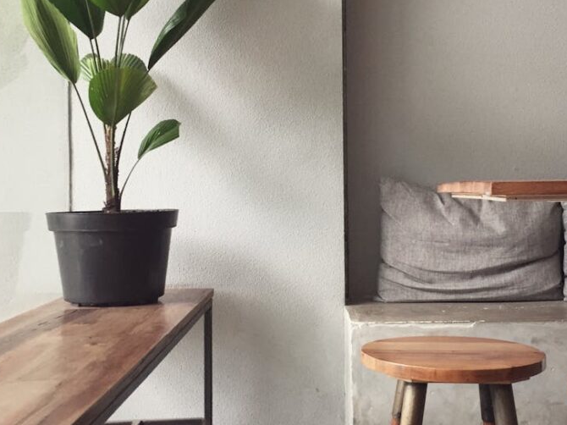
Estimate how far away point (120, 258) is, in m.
2.109
